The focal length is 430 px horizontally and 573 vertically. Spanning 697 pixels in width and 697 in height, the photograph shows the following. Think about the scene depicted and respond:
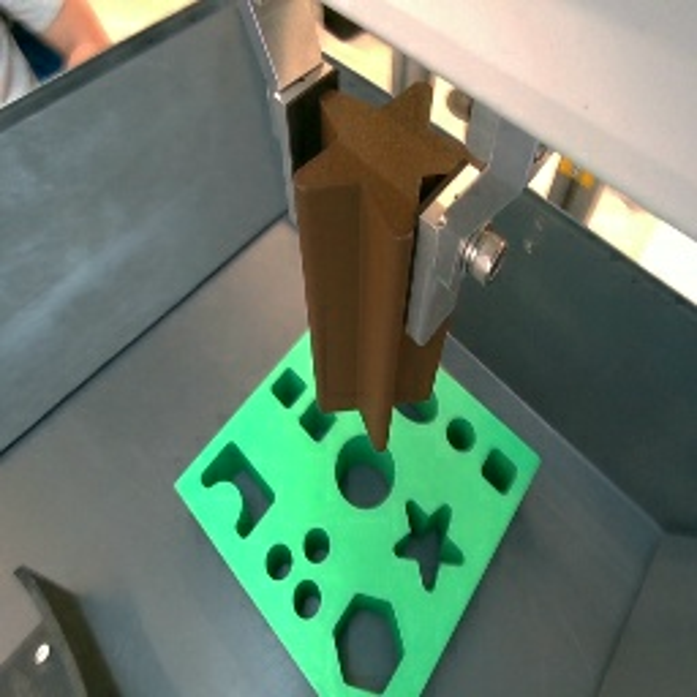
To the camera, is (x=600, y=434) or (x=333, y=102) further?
(x=600, y=434)

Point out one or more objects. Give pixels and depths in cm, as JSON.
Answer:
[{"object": "board", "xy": [243, 464], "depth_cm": 40.0}, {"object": "peg", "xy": [355, 273], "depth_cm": 13.3}]

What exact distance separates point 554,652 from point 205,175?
503 mm

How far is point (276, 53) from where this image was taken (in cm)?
12.1

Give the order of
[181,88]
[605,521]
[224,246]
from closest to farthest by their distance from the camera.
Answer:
[605,521], [181,88], [224,246]

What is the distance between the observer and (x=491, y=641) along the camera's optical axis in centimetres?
35.1

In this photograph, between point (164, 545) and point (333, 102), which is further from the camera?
point (164, 545)

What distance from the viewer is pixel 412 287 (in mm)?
118

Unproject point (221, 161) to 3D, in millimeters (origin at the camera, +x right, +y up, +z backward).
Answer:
(-144, 169, -512)

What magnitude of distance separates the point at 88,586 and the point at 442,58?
0.428m

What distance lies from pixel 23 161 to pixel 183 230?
15.9 cm

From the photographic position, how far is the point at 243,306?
0.510m

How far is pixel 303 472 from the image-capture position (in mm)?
366

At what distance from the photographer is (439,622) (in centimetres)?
31.3

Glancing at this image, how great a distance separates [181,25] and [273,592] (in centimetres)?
42.0

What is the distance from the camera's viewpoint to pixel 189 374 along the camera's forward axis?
18.43 inches

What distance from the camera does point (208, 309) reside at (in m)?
0.509

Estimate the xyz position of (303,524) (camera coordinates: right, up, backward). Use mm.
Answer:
(-30, -108, -346)
